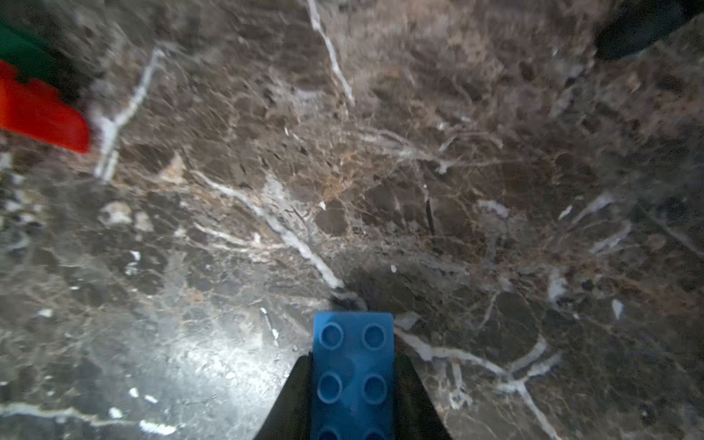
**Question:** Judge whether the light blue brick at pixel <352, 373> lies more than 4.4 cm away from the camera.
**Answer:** Yes

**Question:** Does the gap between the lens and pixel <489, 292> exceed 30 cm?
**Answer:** No

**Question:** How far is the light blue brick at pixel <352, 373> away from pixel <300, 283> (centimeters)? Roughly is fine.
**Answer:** About 5 cm, straight-line.

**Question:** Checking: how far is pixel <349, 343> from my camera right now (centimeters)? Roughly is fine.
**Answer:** Roughly 9 cm from the viewpoint.

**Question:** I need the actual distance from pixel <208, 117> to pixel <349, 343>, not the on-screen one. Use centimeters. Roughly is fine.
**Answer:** Close to 12 cm.

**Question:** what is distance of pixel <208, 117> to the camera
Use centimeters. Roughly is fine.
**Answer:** I'd say 13 cm.

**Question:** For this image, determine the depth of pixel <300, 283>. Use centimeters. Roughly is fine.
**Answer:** 12 cm, roughly.

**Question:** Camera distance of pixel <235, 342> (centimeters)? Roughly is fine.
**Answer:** Pixel <235, 342> sits about 12 cm away.

